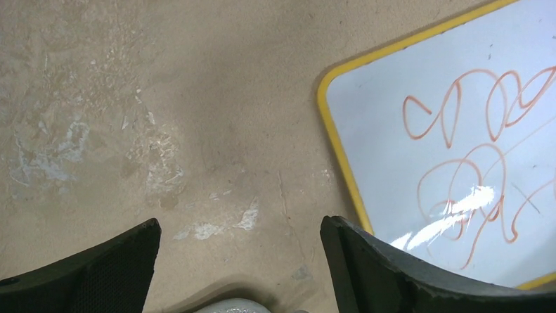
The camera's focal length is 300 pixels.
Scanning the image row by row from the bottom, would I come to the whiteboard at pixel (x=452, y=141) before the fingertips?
No.
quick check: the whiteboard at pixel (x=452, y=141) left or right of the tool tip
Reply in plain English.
In this image, the whiteboard at pixel (x=452, y=141) sits on the gripper's right.
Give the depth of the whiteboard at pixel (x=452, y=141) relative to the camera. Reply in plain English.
By my estimate, the whiteboard at pixel (x=452, y=141) is 22.9cm from the camera.
